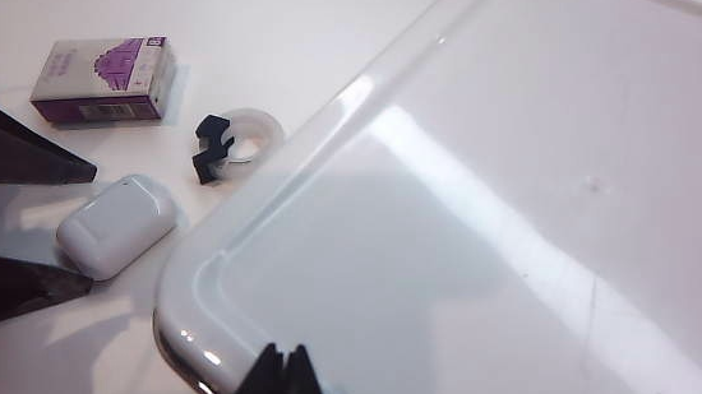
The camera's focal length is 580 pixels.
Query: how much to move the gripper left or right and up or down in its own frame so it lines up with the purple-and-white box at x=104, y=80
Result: Left by 143 millimeters / down by 73 millimeters.
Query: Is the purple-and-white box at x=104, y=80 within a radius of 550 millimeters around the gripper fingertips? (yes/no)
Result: Yes.
